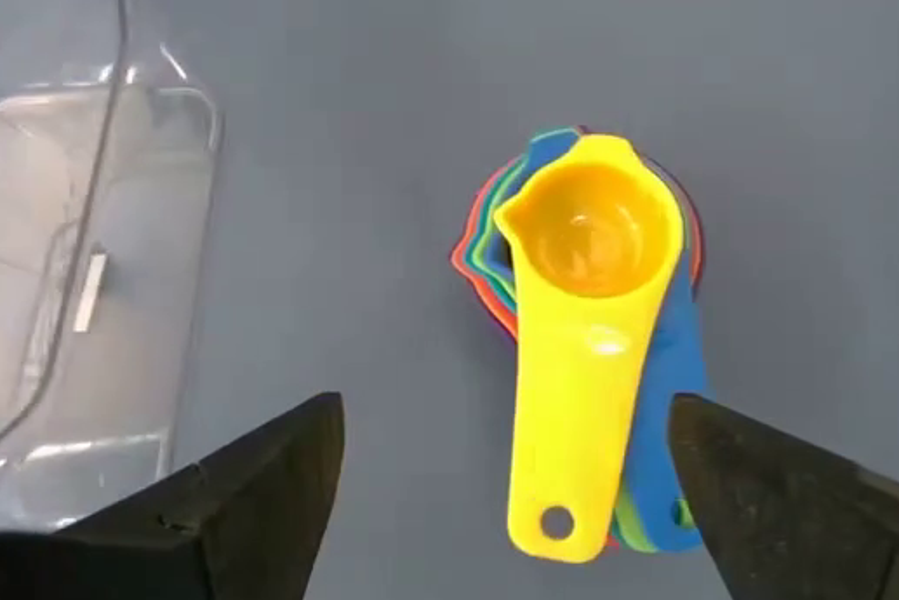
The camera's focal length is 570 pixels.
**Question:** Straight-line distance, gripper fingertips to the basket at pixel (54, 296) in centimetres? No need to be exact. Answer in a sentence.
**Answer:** Measured from the fingertips, the basket is 27 cm away.

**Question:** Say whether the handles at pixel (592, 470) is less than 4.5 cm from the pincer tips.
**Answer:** Nope

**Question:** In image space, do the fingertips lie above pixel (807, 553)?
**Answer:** Yep.

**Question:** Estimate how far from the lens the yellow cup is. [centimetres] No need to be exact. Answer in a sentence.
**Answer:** The yellow cup sits 20 cm from the camera.

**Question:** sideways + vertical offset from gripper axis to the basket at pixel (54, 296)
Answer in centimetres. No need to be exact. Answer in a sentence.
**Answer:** The alignment correction needed for the basket at pixel (54, 296) in the gripper's frame is 21 cm to the left and 3 cm down.

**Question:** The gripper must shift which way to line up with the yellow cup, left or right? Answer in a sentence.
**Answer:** To reach the yellow cup, the hand has to go right.

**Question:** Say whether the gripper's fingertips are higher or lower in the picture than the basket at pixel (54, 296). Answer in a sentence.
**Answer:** The gripper's fingertips are lower in the picture.

